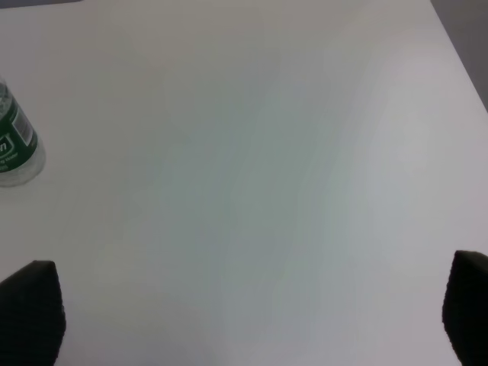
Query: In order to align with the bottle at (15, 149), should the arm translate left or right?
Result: left
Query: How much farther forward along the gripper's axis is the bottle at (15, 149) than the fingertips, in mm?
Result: around 276 millimetres
